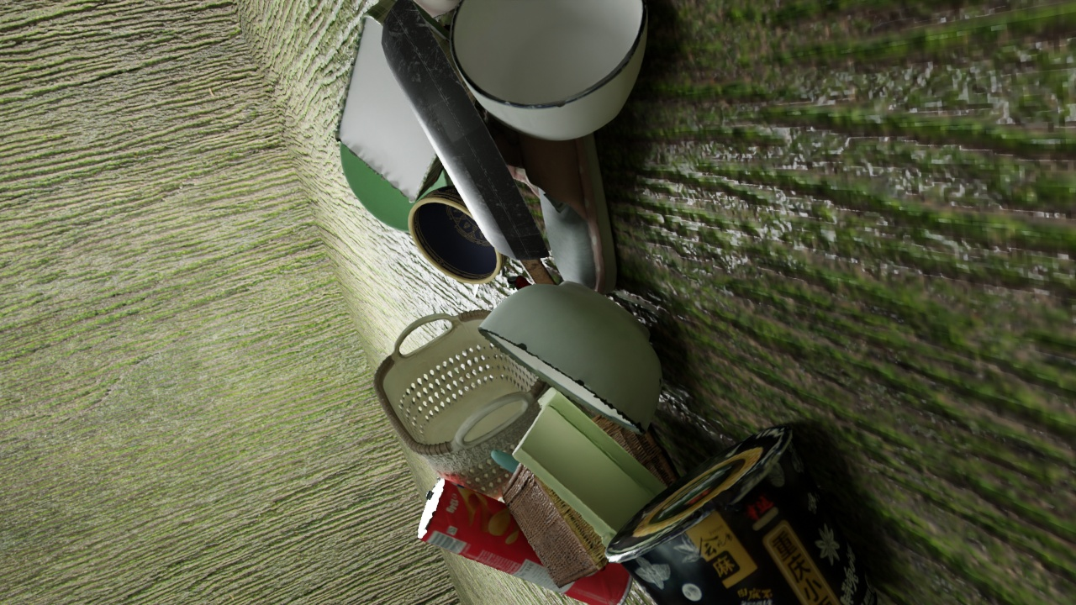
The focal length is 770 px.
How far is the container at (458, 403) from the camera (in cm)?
92.3
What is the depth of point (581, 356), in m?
0.569
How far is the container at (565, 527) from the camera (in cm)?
73.2
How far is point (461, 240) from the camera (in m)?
0.792
